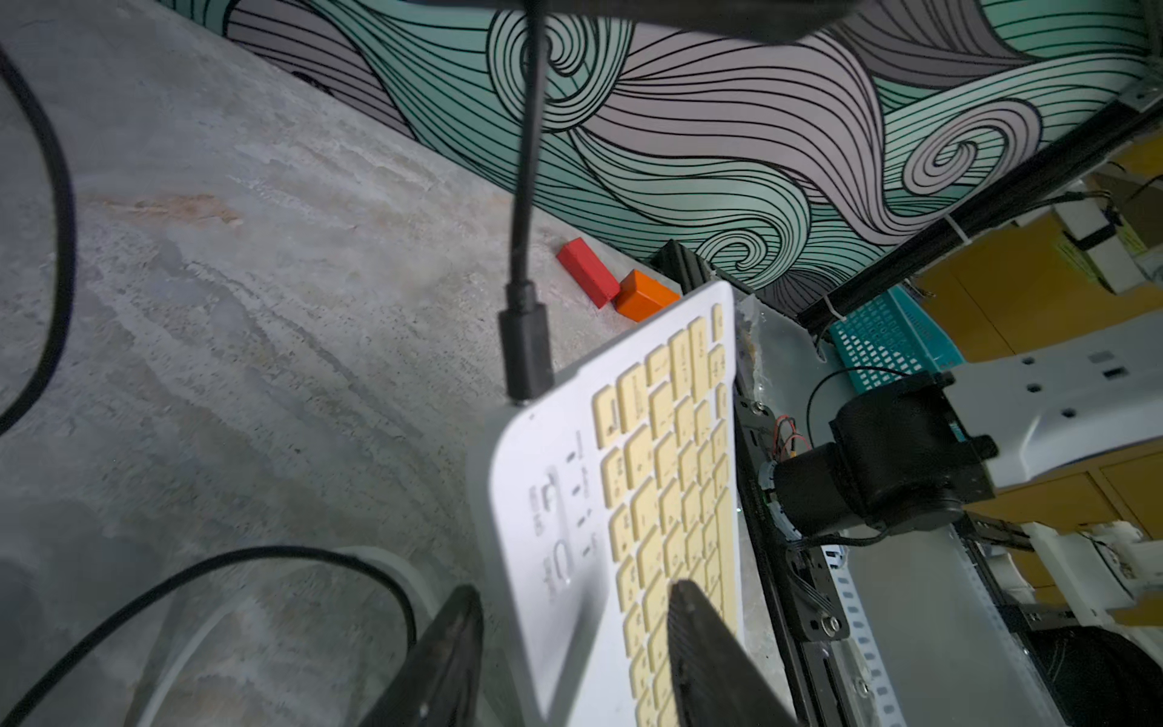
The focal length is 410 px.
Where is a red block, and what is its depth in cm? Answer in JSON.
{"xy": [595, 278], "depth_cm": 35.9}
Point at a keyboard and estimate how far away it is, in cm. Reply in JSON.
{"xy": [603, 468], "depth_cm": 9.3}
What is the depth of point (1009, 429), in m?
0.24
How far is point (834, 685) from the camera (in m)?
0.30
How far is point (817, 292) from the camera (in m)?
0.61
